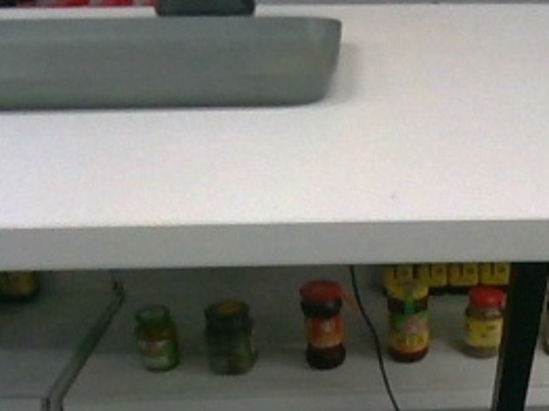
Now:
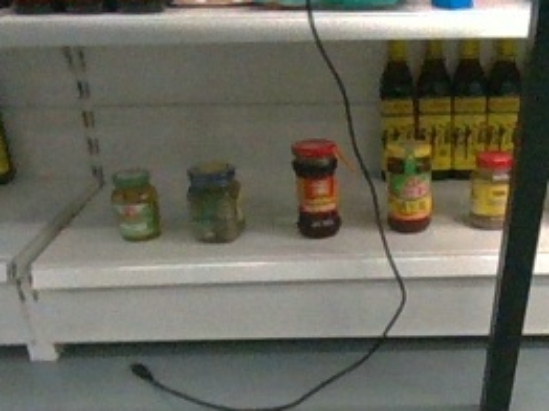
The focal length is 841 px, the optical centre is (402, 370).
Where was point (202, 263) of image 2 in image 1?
[220, 397]
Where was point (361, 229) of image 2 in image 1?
[364, 359]
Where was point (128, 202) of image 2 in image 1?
[151, 338]
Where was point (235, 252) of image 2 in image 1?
[250, 386]
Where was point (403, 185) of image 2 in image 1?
[403, 323]
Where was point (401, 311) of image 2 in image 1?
out of view
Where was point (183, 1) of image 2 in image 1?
hidden
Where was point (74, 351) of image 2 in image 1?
out of view
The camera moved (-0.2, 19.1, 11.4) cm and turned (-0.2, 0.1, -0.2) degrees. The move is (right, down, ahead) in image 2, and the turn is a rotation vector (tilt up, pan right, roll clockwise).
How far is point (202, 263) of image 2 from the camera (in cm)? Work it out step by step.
In image 1: (220, 397)
Lens distortion: small
With the camera's turn undone = (220, 397) rotated by (0.2, -0.1, 0.2) degrees = (218, 393)
Shift in y = 393 − 263 = 130 px
Pixels from centre = 393 − 370 = 23 px
Depth = (focal length × move down − pixels from centre × move ahead) ÷ shift = (841 × 19.1 − 23 × 11.4) ÷ 130 = (16063.1 − 262.2) ÷ 130 = 15800.9 ÷ 130 = 121.5 cm
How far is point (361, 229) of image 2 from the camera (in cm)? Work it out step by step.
In image 1: (364, 359)
Lens distortion: small
With the camera's turn undone = (364, 359) rotated by (0.2, -0.1, 0.2) degrees = (363, 356)
Shift in y = 356 − 229 = 127 px
Pixels from centre = 356 − 370 = -14 px
Depth = (focal length × move down − pixels from centre × move ahead) ÷ shift = (841 × 19.1 − (-14) × 11.4) ÷ 127 = (16063.1 − (-159.6)) ÷ 127 = 16222.7 ÷ 127 = 127.7 cm
